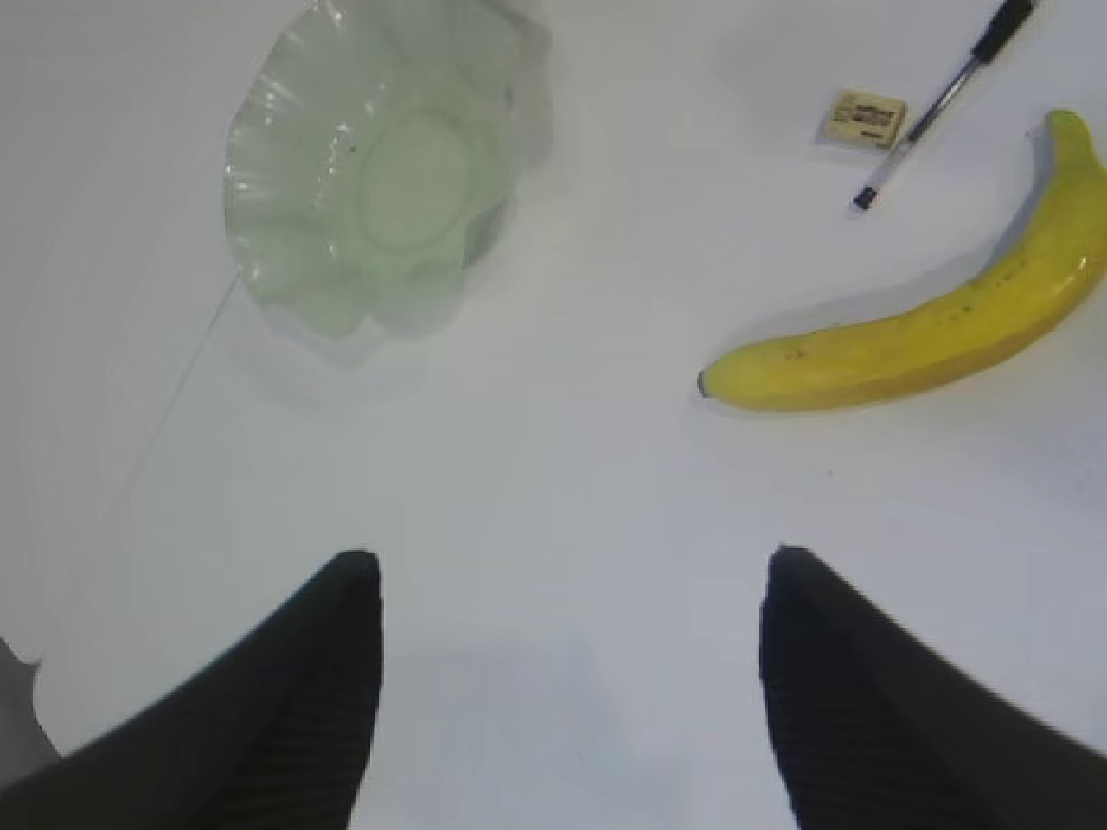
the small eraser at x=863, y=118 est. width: 34 mm
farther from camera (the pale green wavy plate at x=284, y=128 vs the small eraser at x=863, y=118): the pale green wavy plate
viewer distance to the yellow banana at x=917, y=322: 360 mm
